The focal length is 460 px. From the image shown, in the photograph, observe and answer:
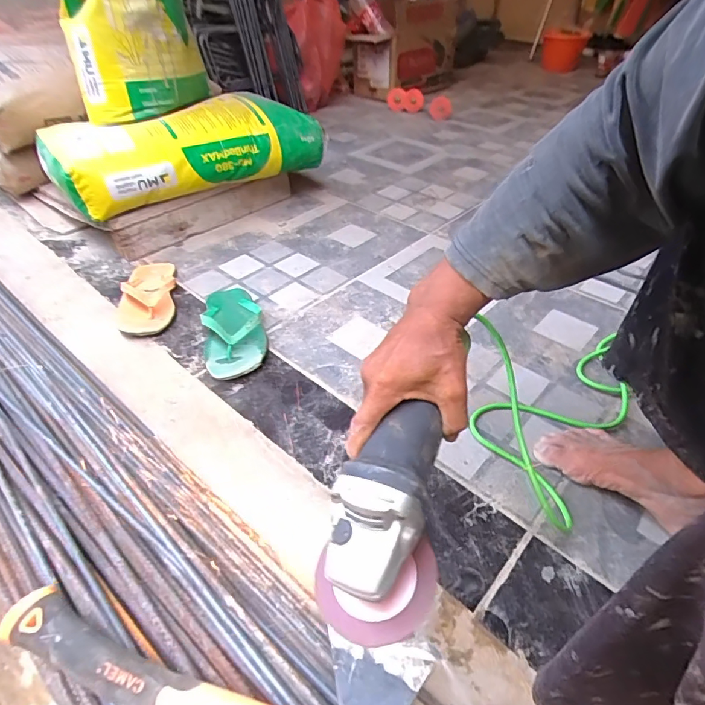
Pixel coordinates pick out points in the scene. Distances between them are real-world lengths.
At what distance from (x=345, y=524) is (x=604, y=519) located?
0.348m

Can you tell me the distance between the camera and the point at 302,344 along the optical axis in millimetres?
752

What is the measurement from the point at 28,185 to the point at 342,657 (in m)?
1.139

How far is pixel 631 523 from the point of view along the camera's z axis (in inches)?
20.52

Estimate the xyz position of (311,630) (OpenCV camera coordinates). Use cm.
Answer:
(-3.7, 25.4, 41.7)

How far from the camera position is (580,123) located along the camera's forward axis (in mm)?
323

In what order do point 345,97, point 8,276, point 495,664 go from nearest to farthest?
point 495,664 < point 8,276 < point 345,97

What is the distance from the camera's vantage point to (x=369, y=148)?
1.403 meters

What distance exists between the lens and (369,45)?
1634mm

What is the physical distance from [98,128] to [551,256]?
84.9 centimetres

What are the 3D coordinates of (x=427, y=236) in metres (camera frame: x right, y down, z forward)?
(0.166, -0.255, 1.005)

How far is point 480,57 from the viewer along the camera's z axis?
2.286 metres

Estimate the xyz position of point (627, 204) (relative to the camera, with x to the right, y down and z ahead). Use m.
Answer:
(0.198, -0.106, 0.328)

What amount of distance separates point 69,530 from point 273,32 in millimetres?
1431

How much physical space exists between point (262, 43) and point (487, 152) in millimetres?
732

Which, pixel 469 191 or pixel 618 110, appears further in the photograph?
pixel 469 191

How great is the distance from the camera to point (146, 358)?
728 millimetres

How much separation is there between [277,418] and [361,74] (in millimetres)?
1578

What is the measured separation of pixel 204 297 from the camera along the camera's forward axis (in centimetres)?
83.1

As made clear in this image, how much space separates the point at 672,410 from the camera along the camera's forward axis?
0.451 meters

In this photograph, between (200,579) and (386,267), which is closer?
(200,579)

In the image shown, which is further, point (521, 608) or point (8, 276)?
point (8, 276)

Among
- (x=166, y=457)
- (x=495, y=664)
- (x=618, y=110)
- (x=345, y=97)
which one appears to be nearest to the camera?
(x=618, y=110)
